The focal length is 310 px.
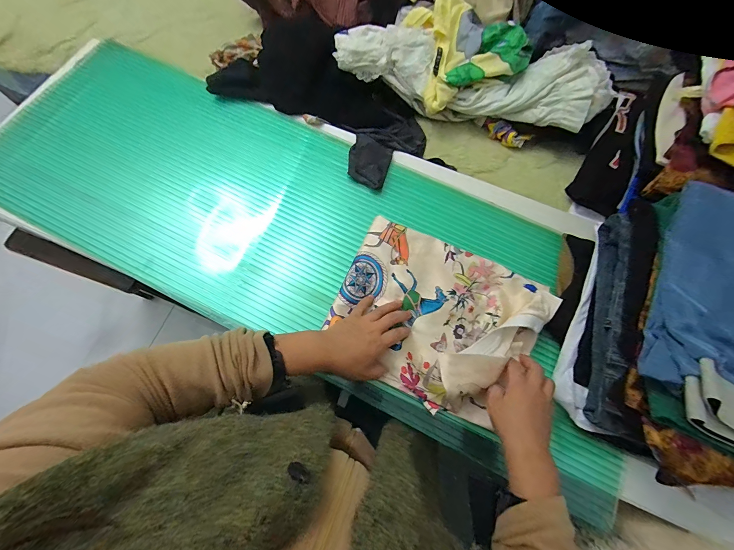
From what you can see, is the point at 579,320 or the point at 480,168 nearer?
the point at 579,320

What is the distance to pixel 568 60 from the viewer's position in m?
0.567

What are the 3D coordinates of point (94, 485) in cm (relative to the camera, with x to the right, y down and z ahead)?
(-15.8, 12.2, 18.1)

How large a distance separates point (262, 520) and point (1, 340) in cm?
154.4

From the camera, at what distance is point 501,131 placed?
0.650 m

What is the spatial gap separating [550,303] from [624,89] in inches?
19.23

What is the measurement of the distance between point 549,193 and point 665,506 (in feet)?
1.763

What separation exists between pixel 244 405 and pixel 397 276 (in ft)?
0.933

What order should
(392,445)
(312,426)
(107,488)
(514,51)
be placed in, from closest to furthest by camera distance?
1. (107,488)
2. (312,426)
3. (392,445)
4. (514,51)

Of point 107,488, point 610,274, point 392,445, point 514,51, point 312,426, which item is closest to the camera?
point 107,488

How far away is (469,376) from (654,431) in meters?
0.199

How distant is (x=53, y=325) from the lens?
3.929ft

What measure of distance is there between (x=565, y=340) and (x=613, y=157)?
1.207 feet

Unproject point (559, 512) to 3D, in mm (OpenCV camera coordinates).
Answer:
(196, 243, 319)

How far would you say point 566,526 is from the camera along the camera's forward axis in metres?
0.313

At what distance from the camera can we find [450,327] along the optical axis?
49.5 cm

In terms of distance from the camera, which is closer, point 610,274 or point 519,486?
point 519,486

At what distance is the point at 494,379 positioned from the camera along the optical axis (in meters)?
0.441

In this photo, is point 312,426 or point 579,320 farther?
point 579,320

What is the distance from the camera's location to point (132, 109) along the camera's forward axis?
0.648 meters

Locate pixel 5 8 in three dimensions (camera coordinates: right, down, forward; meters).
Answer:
(-0.860, -0.633, 0.744)

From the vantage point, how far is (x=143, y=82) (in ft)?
2.113

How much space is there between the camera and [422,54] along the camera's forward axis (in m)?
0.623
